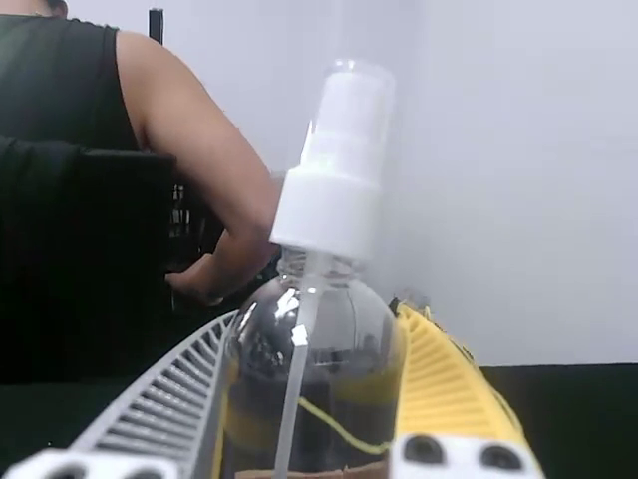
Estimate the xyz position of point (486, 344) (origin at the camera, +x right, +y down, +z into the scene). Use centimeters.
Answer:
(41.3, 25.4, 104.7)

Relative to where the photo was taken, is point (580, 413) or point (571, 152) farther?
point (571, 152)

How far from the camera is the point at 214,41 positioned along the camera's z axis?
6.395ft

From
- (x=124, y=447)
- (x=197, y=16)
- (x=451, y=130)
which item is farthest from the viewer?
(x=197, y=16)

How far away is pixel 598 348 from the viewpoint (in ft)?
2.527

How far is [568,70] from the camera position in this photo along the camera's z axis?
0.873 m

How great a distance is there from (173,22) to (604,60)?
1.674 m

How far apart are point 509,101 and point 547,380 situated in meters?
0.769

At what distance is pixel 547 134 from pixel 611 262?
29.6 centimetres

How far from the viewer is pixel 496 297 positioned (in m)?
1.028

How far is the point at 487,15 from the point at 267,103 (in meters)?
1.096

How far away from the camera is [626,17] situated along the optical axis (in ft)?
2.491

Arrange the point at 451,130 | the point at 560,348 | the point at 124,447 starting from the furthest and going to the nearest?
the point at 451,130 > the point at 560,348 > the point at 124,447

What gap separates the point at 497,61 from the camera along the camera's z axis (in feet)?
3.531

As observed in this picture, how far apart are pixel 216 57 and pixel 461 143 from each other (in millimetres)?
1227

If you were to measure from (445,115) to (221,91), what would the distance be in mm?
1094

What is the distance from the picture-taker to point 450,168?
1.239 m

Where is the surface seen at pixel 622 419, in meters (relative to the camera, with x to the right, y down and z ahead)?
(0.279, 0.164, 0.399)

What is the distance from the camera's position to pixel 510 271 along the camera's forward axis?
0.991 m

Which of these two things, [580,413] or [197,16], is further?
[197,16]

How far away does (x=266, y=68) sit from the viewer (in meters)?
1.983

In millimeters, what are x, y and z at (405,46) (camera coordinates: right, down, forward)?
(331, -640, 1544)

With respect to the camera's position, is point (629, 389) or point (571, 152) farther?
point (571, 152)
